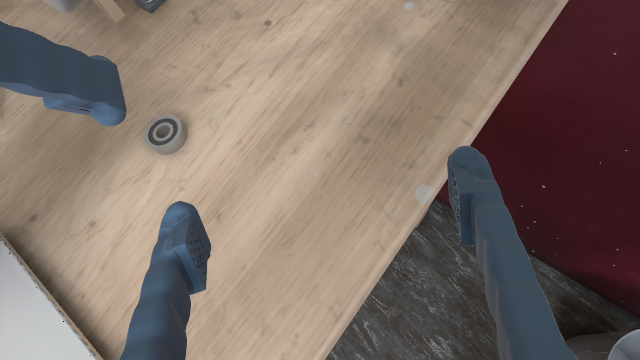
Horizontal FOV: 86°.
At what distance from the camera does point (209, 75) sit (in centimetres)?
33.5

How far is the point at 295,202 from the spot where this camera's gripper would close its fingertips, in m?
0.095

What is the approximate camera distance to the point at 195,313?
0.247 m

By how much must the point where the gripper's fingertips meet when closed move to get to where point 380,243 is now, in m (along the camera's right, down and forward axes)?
(0.042, 0.035, 0.070)

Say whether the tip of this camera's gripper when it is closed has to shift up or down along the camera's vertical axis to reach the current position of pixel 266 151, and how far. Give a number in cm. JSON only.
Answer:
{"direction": "up", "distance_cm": 3.5}

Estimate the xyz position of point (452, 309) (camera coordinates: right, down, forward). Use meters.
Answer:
(0.392, 0.383, 1.013)

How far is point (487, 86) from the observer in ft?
0.930

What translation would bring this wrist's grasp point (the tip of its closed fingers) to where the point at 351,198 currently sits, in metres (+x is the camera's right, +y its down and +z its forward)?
(0.023, 0.003, 0.087)

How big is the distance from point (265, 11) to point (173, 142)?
171mm

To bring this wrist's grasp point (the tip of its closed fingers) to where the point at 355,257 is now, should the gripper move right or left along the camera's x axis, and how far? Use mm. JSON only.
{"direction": "right", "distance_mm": 24}

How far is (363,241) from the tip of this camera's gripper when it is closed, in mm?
86

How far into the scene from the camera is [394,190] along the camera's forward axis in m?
0.261

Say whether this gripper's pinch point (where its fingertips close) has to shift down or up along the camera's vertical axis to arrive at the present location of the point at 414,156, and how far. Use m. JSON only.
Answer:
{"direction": "up", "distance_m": 0.029}

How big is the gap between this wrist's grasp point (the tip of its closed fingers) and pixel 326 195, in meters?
0.091

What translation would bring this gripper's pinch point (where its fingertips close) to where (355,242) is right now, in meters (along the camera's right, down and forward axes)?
(0.024, 0.035, 0.073)

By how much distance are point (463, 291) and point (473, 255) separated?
116 mm

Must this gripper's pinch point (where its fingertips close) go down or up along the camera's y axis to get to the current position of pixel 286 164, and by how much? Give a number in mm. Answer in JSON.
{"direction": "up", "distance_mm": 24}

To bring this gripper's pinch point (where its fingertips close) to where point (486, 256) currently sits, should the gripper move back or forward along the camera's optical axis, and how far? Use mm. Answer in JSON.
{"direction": "back", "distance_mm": 72}

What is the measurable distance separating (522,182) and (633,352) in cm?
55.8

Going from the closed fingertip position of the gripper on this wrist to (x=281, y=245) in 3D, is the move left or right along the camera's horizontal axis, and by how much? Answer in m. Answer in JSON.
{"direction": "left", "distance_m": 0.030}
